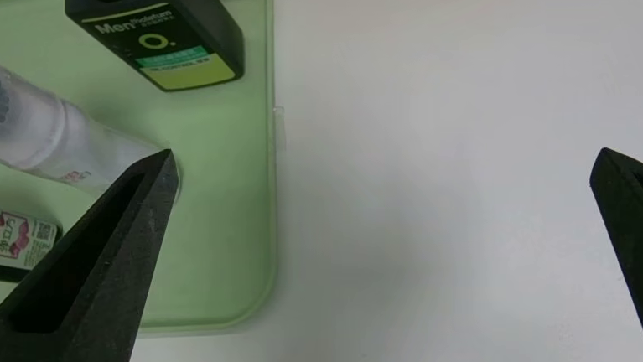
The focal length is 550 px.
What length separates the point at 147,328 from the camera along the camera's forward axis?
325mm

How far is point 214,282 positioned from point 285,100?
0.125 meters

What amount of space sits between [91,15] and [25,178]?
0.528 feet

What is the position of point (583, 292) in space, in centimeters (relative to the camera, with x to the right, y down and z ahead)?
(13.8, 5.9, 28.1)

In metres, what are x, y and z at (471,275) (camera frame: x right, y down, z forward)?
(0.083, 0.052, 0.298)

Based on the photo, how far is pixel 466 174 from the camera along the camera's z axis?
1.031ft

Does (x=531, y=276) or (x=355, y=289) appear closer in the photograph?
(x=531, y=276)

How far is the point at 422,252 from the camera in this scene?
1.010 ft

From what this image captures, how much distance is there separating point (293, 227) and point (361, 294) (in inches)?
2.29

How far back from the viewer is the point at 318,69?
1.174 ft

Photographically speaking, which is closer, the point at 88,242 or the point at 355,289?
the point at 88,242

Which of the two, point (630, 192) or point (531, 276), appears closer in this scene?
point (630, 192)

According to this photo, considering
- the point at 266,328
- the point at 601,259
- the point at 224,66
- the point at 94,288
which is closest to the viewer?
the point at 94,288

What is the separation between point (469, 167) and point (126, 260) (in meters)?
0.253

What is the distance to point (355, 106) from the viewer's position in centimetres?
34.4

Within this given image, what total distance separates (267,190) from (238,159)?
30 millimetres

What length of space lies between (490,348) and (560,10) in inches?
8.10

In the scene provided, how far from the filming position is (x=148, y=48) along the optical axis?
0.316m

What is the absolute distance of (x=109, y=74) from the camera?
0.396 meters

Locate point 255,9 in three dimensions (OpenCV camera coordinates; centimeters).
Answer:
(-4.6, -11.9, 38.0)

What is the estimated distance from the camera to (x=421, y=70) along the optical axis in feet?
1.115

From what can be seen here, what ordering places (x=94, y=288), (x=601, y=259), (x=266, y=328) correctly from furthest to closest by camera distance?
(x=266, y=328)
(x=601, y=259)
(x=94, y=288)

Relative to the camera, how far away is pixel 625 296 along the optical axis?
276mm
